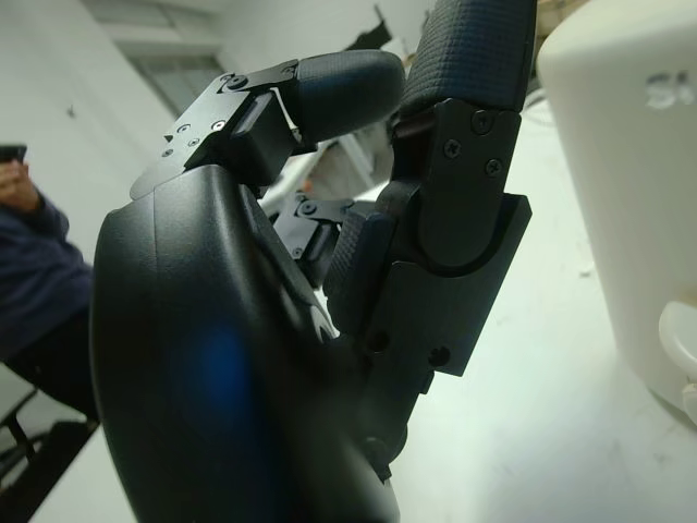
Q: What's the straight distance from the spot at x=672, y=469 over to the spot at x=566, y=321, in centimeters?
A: 9.3 centimeters.
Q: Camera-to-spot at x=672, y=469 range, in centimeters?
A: 12.2 centimeters.
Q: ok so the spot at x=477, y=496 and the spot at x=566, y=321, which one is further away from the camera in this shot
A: The spot at x=566, y=321.
